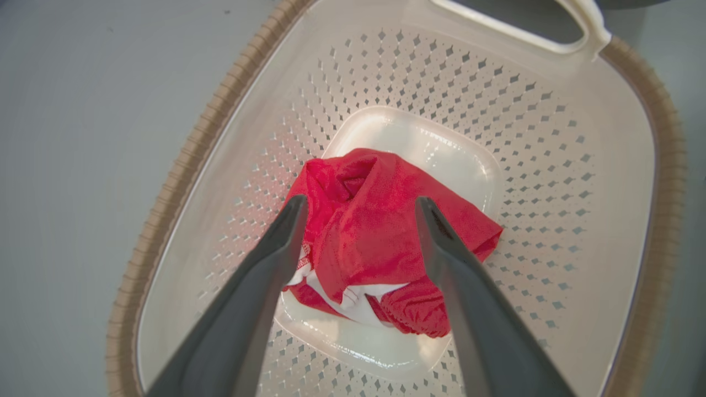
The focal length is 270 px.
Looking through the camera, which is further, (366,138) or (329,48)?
(366,138)

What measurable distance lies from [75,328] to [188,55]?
1.101 ft

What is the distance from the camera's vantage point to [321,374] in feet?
0.728

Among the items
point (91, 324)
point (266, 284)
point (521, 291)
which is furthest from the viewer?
point (91, 324)

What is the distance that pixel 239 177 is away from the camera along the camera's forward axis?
16.2 centimetres

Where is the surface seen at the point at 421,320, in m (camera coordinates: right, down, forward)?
(0.058, 0.110, 0.228)

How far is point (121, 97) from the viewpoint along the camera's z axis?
31.5cm

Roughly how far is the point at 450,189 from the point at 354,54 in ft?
0.478

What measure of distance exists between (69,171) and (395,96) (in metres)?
0.385

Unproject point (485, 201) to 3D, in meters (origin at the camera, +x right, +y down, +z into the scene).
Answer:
(0.135, 0.011, 0.273)

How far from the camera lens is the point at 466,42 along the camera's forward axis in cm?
17.8

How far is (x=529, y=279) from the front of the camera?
0.220 metres

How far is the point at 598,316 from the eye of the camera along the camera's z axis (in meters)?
0.157

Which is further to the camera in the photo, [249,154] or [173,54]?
[173,54]

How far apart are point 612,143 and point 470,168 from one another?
118 millimetres

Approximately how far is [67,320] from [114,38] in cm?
34.3

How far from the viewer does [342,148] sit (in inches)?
10.38

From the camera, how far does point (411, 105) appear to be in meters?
0.254

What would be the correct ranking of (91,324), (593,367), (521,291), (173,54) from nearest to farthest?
(593,367) → (521,291) → (91,324) → (173,54)

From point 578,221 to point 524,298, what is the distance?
74 millimetres

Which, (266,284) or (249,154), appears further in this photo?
(249,154)

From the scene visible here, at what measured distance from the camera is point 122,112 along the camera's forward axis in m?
0.311

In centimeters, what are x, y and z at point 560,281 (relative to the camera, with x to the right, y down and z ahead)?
(15.3, 6.7, 19.4)
